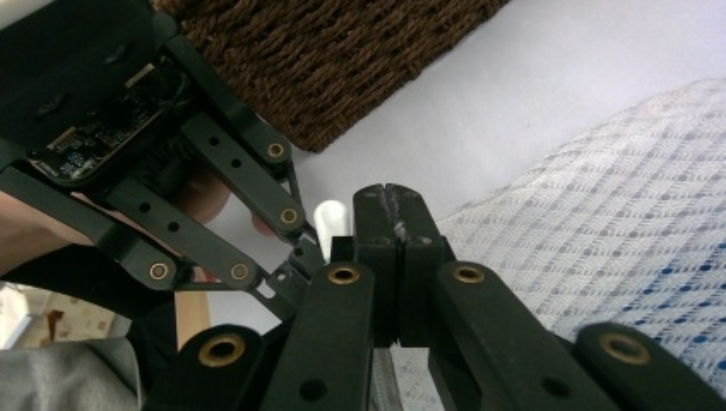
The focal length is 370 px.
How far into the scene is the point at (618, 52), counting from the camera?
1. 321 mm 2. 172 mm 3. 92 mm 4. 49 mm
2
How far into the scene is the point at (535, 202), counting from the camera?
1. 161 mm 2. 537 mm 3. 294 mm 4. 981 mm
1
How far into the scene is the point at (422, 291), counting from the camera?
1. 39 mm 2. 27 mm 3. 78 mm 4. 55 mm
3
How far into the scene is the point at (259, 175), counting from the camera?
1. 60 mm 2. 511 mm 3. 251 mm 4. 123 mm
4
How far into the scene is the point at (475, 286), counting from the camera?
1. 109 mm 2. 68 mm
2
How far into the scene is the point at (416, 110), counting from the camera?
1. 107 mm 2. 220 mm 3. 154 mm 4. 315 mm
2
